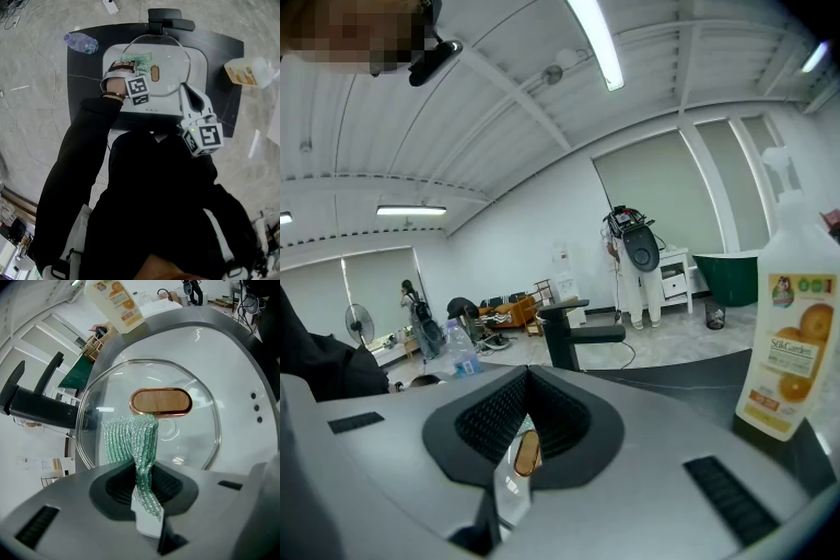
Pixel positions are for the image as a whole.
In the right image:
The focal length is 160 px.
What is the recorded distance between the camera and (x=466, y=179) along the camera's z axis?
7.400 feet

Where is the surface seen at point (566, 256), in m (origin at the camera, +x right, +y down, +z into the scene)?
(0.111, -0.357, 2.520)

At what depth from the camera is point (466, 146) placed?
5.220 feet

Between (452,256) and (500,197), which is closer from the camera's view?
(500,197)

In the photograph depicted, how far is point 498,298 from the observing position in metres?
3.430

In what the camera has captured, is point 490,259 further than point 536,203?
Yes

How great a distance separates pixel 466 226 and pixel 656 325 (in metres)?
4.164

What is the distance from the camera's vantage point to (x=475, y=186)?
255.5 cm

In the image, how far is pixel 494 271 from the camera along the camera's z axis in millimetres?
3370

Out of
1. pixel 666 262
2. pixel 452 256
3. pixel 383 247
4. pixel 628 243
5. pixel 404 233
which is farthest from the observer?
pixel 452 256

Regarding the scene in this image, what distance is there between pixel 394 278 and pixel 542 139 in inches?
159.16

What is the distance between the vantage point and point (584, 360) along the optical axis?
1.609 m

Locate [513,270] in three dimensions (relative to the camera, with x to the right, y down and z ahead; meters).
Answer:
(-0.925, -0.189, 3.194)

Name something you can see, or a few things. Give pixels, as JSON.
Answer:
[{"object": "lid", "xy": [511, 487]}]

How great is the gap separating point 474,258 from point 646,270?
349.7cm

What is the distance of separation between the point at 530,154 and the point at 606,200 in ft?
4.629

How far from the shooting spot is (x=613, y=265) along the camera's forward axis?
2.154m

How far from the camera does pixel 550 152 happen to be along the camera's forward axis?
7.724 feet
